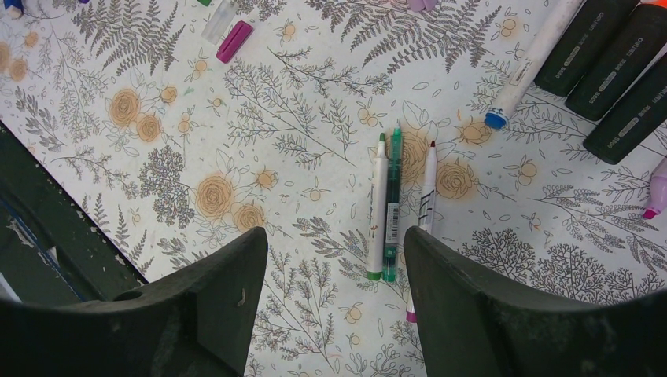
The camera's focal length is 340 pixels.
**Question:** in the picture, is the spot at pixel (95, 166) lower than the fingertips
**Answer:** no

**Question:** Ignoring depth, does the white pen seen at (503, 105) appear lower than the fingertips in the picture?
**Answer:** no

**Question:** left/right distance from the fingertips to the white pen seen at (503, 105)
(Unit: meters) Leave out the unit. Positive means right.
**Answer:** 0.116

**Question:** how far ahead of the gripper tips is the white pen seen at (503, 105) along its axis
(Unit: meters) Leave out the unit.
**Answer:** 0.114

